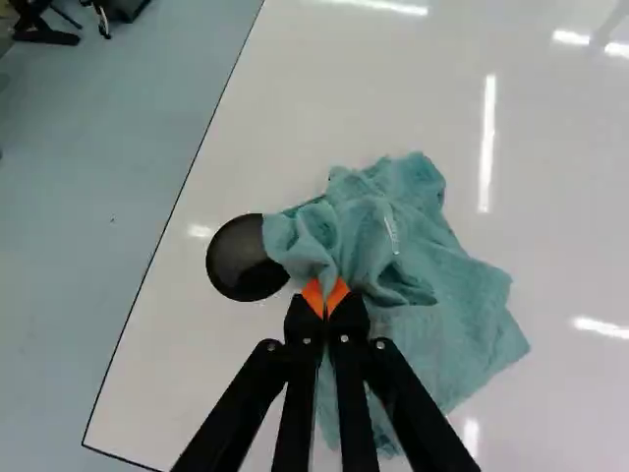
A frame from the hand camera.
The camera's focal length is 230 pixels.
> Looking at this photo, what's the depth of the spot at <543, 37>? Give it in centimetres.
Maybe 32.2 centimetres.
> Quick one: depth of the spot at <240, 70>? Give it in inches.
12.0 inches, roughly.
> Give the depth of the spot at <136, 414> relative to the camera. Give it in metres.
0.192 metres from the camera.
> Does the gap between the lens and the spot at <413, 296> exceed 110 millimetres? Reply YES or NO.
YES.
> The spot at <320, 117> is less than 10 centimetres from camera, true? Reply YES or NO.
NO.
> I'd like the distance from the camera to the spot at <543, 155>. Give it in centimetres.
It's roughly 26.4 centimetres from the lens.
